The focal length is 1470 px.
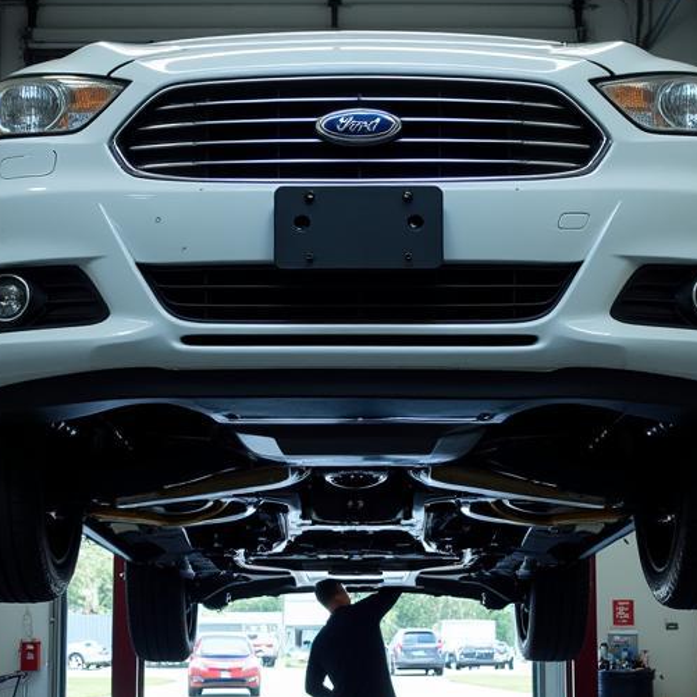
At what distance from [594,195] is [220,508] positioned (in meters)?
2.01

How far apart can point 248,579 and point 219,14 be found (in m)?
7.77

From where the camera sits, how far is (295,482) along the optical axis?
3785mm

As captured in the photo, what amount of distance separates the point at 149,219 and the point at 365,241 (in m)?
0.40

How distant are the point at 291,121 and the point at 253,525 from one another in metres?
2.25

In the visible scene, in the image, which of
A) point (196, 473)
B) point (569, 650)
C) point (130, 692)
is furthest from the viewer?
point (130, 692)

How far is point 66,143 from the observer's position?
2827mm

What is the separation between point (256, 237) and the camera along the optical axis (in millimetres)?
2688

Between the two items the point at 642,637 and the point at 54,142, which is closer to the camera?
the point at 54,142

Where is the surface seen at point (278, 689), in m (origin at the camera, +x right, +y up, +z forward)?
(-1.21, -5.91, 25.43)

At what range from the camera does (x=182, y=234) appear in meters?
2.69

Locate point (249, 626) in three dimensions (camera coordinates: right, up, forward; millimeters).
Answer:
(-1962, -5528, 29178)

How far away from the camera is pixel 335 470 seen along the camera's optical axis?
3.82m

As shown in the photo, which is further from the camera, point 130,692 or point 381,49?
point 130,692

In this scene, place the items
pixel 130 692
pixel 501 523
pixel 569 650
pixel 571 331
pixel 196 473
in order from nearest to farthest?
1. pixel 571 331
2. pixel 196 473
3. pixel 501 523
4. pixel 569 650
5. pixel 130 692

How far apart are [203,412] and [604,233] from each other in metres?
0.86

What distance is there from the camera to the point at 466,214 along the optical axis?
8.87ft

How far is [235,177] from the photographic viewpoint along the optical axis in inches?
110

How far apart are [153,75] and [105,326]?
54 cm

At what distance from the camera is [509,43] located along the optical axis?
3011 millimetres

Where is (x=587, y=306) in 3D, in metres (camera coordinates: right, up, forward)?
(0.44, 0.08, 2.69)

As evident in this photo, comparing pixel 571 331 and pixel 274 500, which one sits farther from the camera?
pixel 274 500

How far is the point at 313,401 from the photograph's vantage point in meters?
2.80
